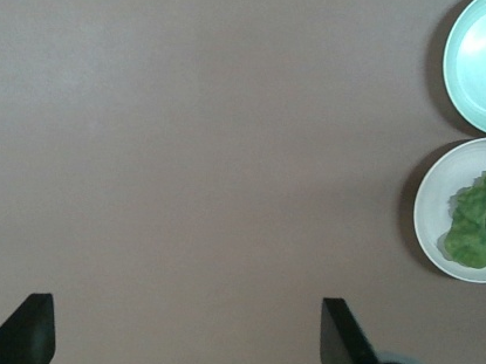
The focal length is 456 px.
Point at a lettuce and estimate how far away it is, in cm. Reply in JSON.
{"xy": [475, 221], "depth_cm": 58.4}
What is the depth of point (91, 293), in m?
0.638
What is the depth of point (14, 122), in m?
0.607
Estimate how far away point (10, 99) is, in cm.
60.3
